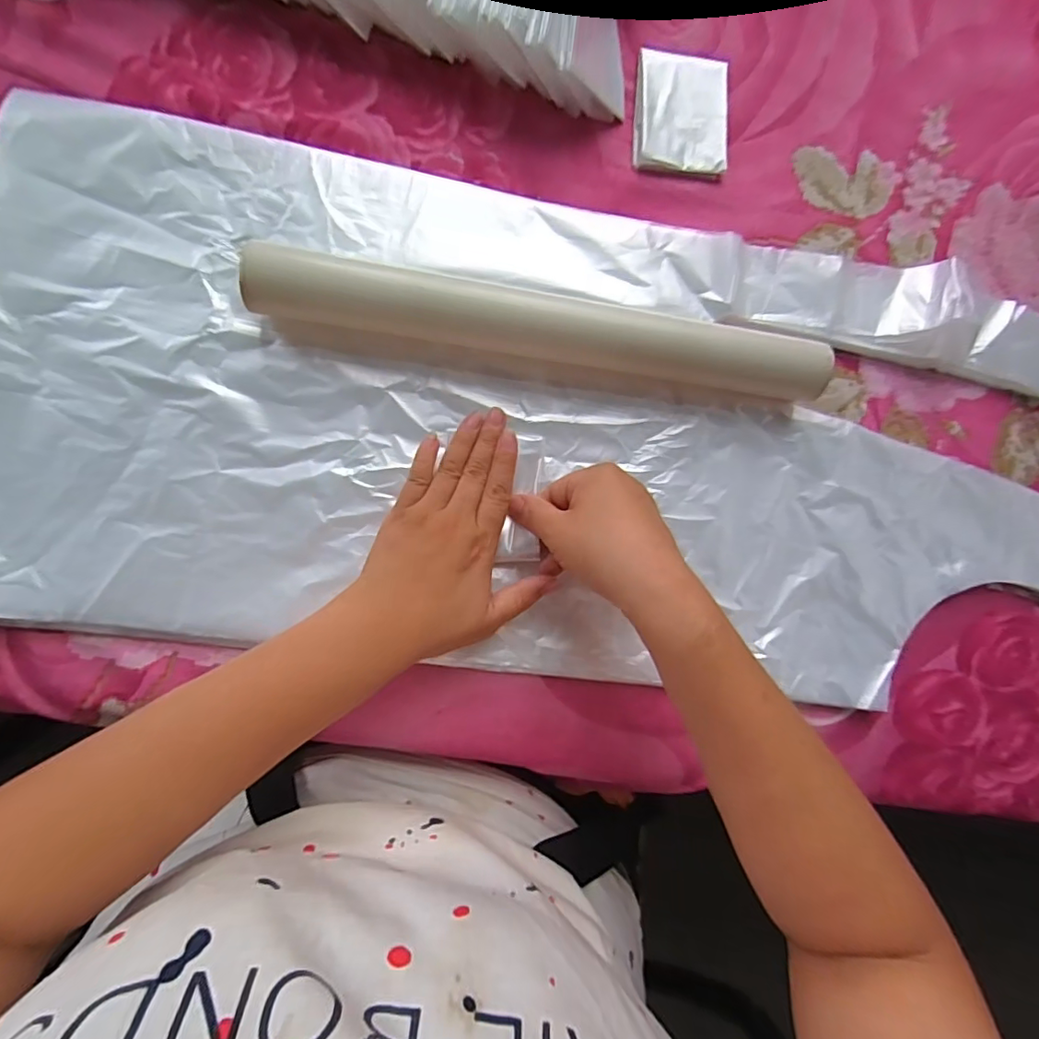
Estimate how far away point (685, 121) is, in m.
0.367
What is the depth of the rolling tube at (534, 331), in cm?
32.8
